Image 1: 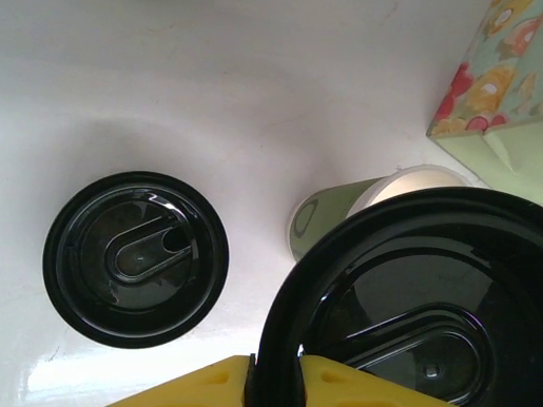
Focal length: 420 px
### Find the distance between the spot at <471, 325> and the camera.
4.4 inches.

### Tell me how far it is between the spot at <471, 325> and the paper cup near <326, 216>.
4.6 inches.

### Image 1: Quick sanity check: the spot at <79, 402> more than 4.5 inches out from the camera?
Yes.

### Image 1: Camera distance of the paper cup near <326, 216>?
8.8 inches.

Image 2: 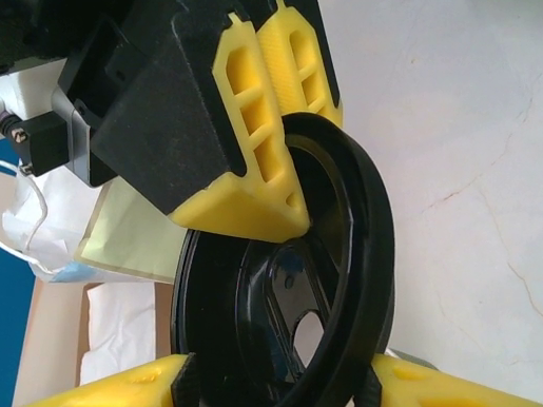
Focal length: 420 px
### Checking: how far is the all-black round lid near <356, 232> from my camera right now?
3.3 inches.

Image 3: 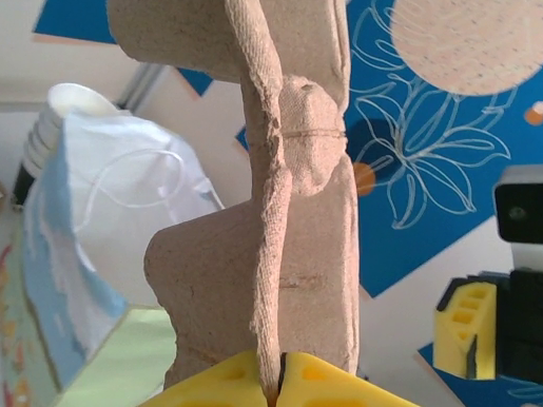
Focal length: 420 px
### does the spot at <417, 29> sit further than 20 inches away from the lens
Yes.

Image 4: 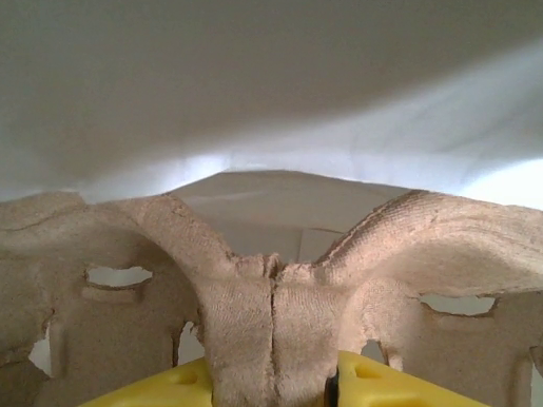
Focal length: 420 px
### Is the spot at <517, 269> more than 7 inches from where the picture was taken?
No.

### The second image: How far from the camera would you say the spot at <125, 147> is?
4.6 inches.

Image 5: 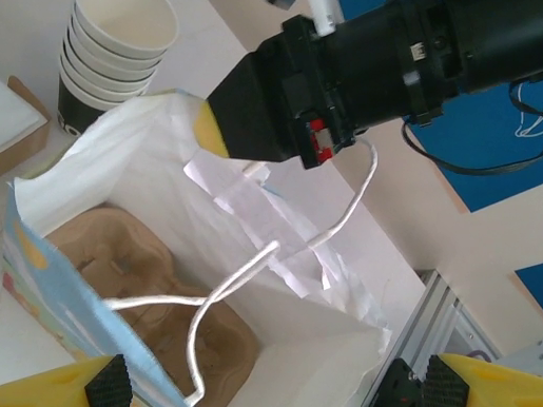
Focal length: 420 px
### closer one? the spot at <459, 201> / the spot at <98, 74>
The spot at <98, 74>.

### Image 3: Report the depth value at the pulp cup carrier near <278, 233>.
3.2 inches.

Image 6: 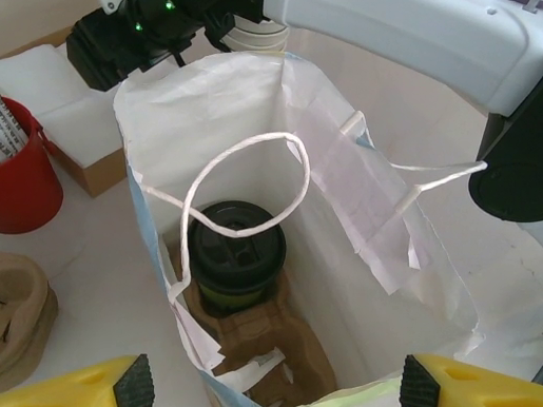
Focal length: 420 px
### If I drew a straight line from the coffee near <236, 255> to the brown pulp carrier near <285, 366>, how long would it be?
5.8 inches.

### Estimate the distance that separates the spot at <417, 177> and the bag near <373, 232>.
14.9 inches.

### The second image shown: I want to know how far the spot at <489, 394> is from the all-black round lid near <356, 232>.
1.4 inches.

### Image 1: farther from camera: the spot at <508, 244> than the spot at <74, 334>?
No.

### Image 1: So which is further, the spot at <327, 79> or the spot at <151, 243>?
The spot at <327, 79>.

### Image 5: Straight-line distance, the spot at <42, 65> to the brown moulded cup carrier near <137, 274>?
11.4 inches.

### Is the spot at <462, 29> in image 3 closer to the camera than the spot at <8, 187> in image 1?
No.

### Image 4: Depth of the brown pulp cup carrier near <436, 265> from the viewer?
3.5 inches.

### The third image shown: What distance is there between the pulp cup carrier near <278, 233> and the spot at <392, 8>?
27.3 inches.

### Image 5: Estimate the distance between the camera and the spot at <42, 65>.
19.7 inches.

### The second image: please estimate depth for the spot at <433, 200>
15.2 inches.

